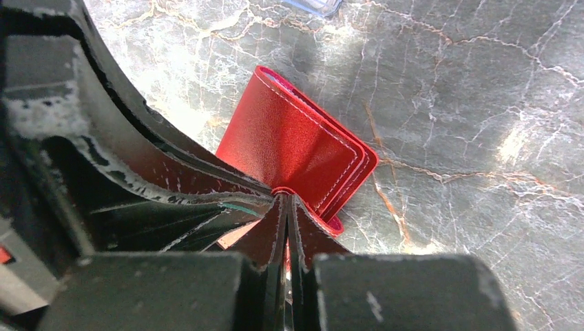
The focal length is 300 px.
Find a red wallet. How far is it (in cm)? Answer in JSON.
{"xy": [286, 144], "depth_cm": 15.2}
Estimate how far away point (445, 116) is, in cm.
12.5
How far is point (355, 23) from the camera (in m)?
0.135
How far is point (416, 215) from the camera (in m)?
0.141
